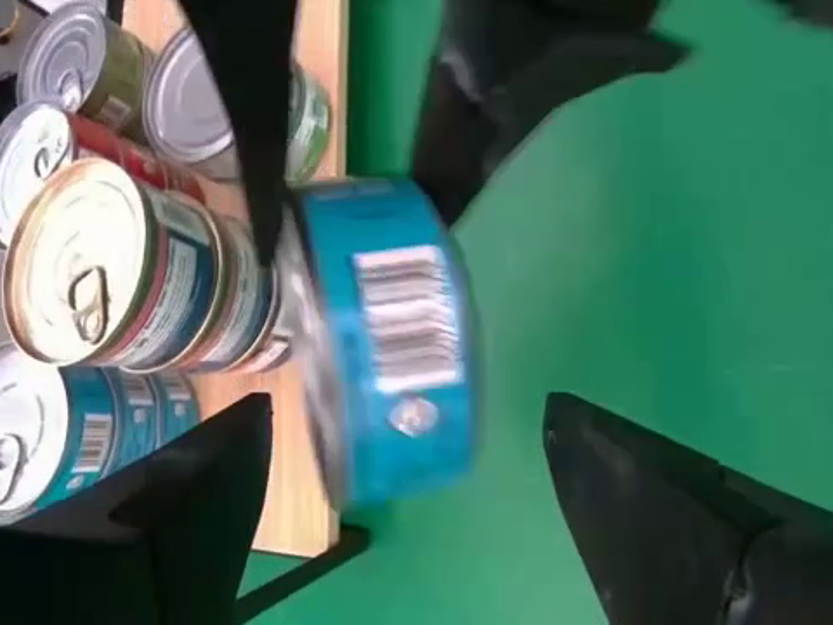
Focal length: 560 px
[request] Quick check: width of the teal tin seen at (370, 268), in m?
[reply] about 0.037m
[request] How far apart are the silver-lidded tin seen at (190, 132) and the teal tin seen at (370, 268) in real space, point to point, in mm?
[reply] about 219mm
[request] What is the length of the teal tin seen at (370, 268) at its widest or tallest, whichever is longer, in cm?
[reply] about 7.2cm
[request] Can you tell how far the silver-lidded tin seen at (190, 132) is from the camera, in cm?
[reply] about 29.4cm
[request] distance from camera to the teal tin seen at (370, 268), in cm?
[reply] about 11.5cm
